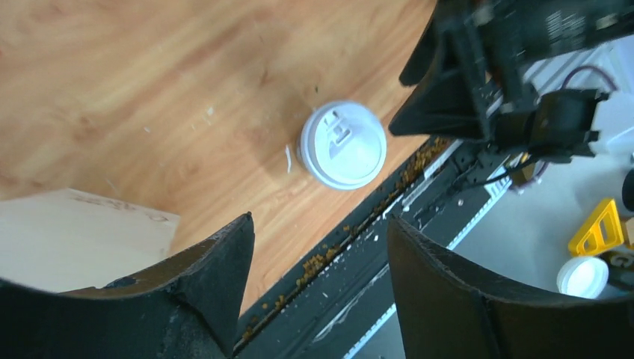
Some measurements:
Q1. What's the camera depth reading for the surface at <271, 292>? No need to be exact.
A1. Around 422 millimeters.

Q2. What's the camera depth reading for the surface at <217, 123>? No need to be exact.
A2. Around 376 millimeters.

Q3. What's the camera depth reading for the surface at <167, 29>? No need to be exact.
A3. Around 350 millimeters.

